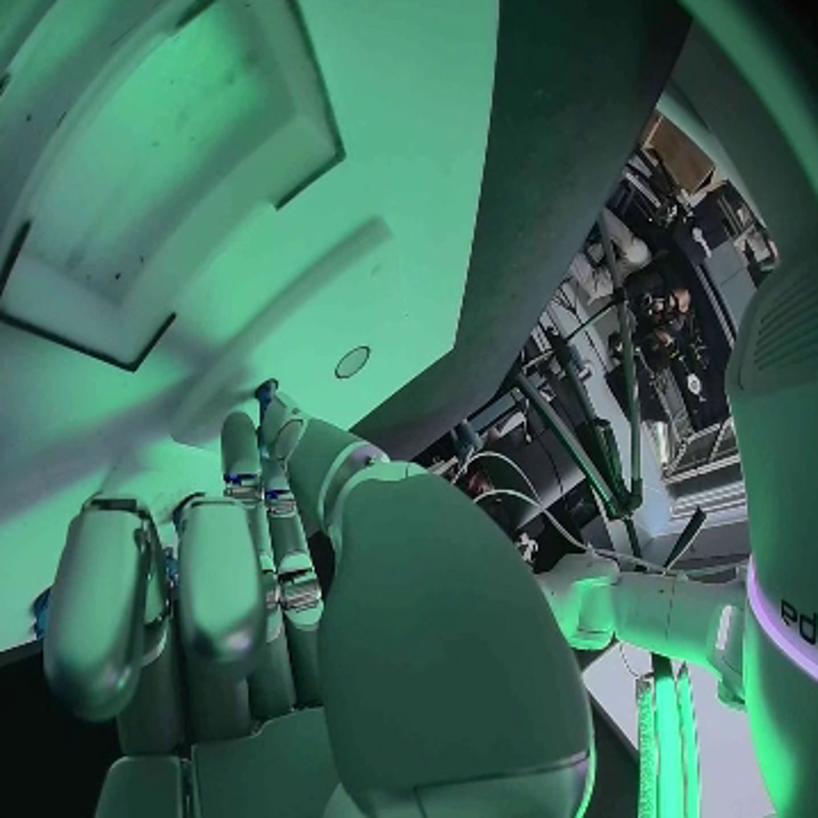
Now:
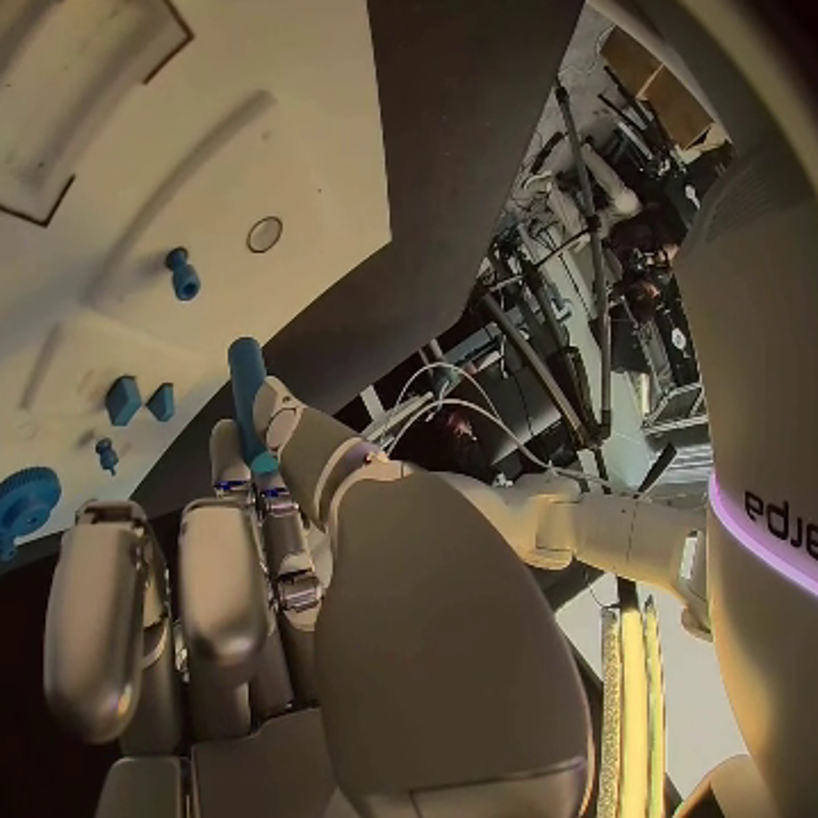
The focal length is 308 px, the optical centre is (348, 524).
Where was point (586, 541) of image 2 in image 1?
[626, 621]
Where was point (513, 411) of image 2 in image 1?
[539, 478]
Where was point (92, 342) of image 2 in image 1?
[165, 467]
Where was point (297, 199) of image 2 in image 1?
[386, 325]
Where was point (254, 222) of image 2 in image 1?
[346, 352]
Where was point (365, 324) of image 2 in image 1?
[414, 417]
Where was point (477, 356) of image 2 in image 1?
[501, 421]
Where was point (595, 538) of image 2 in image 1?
[635, 619]
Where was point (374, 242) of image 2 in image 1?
[440, 351]
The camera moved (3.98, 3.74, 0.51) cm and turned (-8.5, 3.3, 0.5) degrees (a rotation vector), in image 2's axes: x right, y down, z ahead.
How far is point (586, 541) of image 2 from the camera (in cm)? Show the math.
Match in image 1: (626, 621)
Lens distortion: too large to triangulate
Depth by eye: about 37.0 cm
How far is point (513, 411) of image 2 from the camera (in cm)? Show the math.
Match in image 1: (539, 478)
Lens distortion: too large to triangulate
Depth by eye: about 129.4 cm
